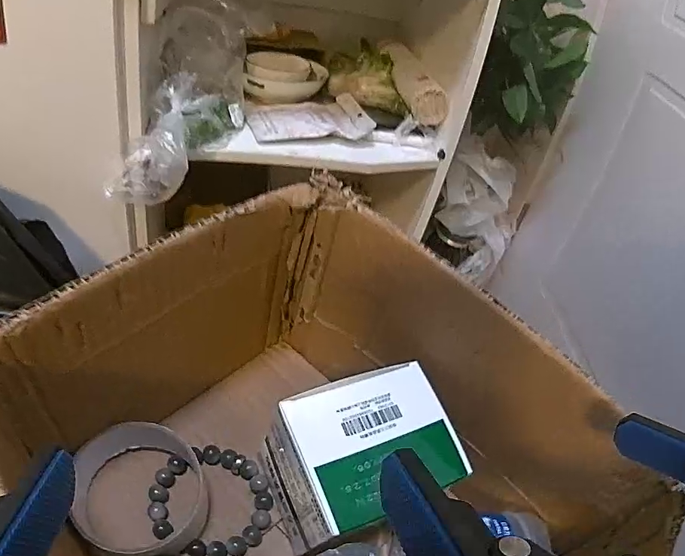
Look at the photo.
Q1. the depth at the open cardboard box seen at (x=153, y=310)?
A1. The range from the camera to the open cardboard box seen at (x=153, y=310) is 214 mm.

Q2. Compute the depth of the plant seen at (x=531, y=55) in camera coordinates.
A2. By my estimate, the plant seen at (x=531, y=55) is 677 mm from the camera.

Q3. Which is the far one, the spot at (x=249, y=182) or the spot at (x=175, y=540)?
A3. Between the spot at (x=249, y=182) and the spot at (x=175, y=540), the more distant from the lens is the spot at (x=249, y=182).

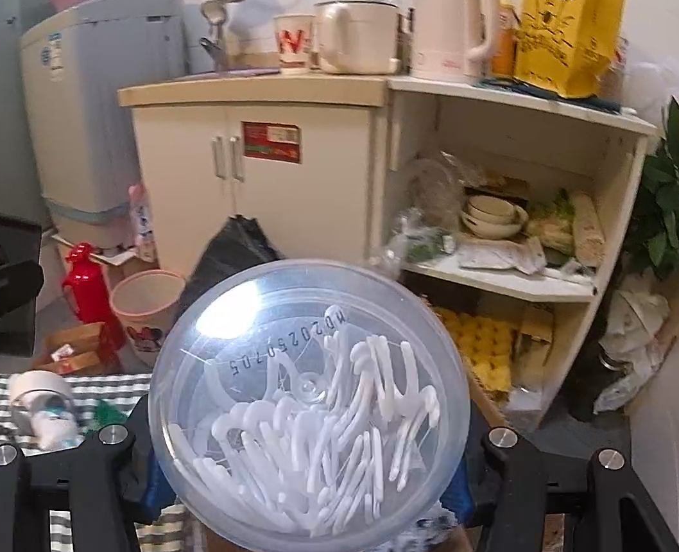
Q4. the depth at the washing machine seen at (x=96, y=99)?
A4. The range from the camera to the washing machine seen at (x=96, y=99) is 873 mm.

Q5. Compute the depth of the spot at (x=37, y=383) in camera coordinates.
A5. By my estimate, the spot at (x=37, y=383) is 311 mm from the camera.

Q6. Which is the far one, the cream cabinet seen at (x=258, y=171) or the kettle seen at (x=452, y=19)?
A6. Between the cream cabinet seen at (x=258, y=171) and the kettle seen at (x=452, y=19), the more distant from the lens is the cream cabinet.

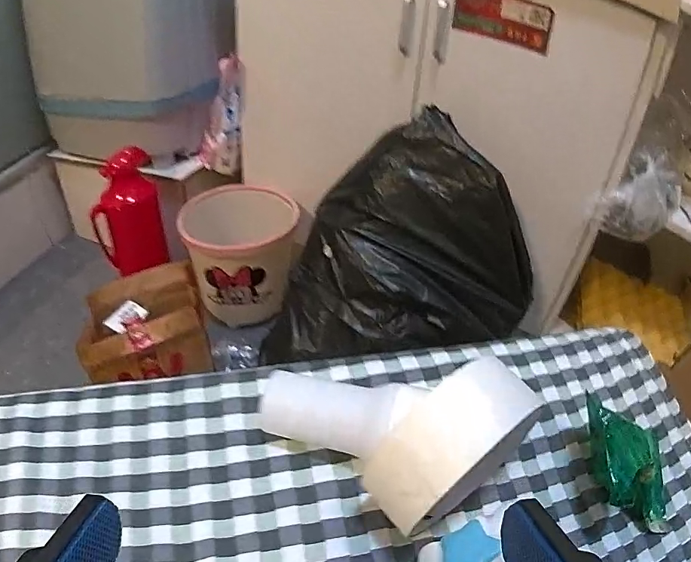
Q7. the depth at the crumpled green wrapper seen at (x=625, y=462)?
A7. The range from the camera to the crumpled green wrapper seen at (x=625, y=462) is 186 mm.

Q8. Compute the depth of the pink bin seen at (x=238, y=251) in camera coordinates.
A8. By my estimate, the pink bin seen at (x=238, y=251) is 811 mm from the camera.

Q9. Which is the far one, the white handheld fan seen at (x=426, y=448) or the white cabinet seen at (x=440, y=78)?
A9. Between the white handheld fan seen at (x=426, y=448) and the white cabinet seen at (x=440, y=78), the more distant from the lens is the white cabinet.

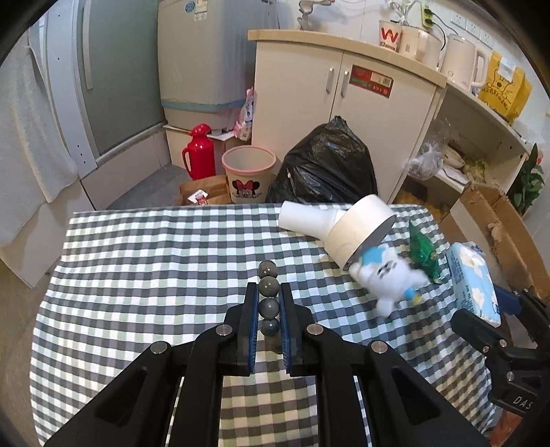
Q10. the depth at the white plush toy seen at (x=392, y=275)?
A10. The range from the camera to the white plush toy seen at (x=392, y=275) is 160 mm.

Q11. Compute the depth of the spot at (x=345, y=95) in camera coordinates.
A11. By my estimate, the spot at (x=345, y=95) is 589 mm from the camera.

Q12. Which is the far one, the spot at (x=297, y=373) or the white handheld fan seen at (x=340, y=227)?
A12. Between the spot at (x=297, y=373) and the white handheld fan seen at (x=340, y=227), the more distant from the lens is the white handheld fan seen at (x=340, y=227).

